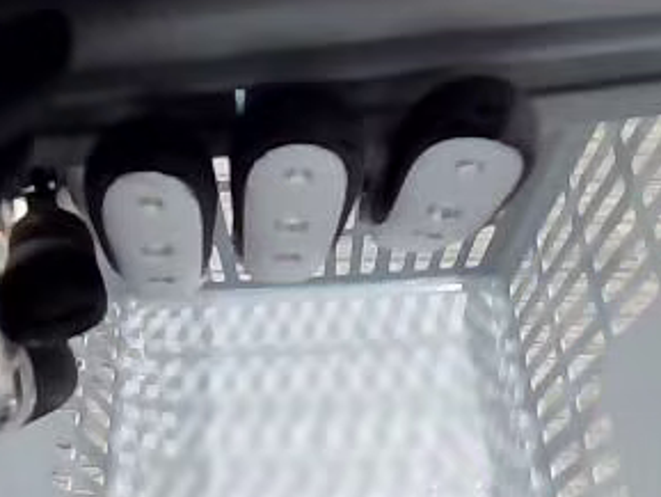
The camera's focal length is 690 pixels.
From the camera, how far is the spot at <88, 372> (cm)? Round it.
About 33 centimetres.
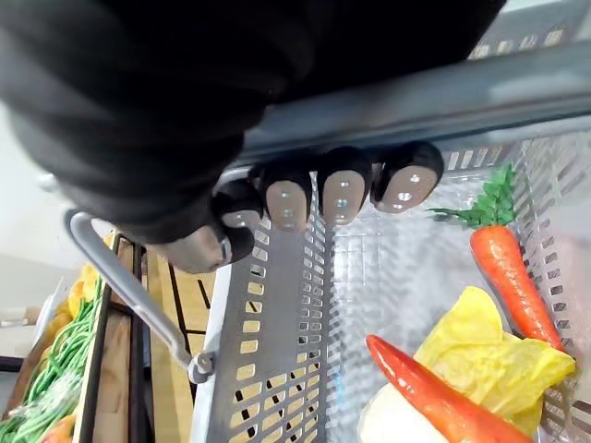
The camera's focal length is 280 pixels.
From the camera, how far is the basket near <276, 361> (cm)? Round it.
About 24 centimetres.
